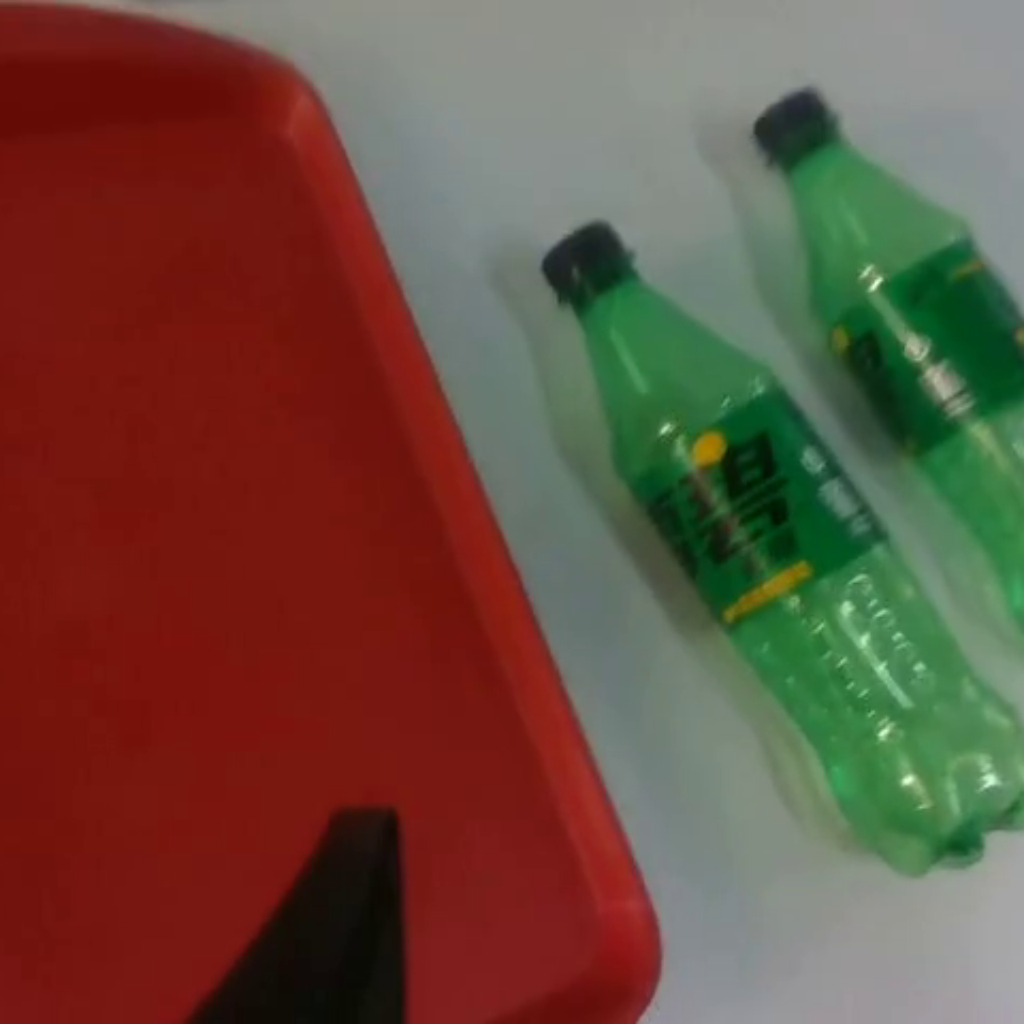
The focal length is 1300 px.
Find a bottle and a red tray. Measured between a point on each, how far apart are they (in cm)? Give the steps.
Bottle: pixel (931, 766), depth ≈ 39.2 cm
Red tray: pixel (135, 581), depth ≈ 38.8 cm
Difference in the image plane ≈ 24.3 cm
Depth difference = 39.2 − 38.8 = 0.4 cm
Straight-line distance = √(difference in the image plane² + depth difference²) = √(24.3² + 0.4²) = 24.3 cm
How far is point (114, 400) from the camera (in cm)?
40.5
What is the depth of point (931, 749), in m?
0.394
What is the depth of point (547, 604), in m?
0.429
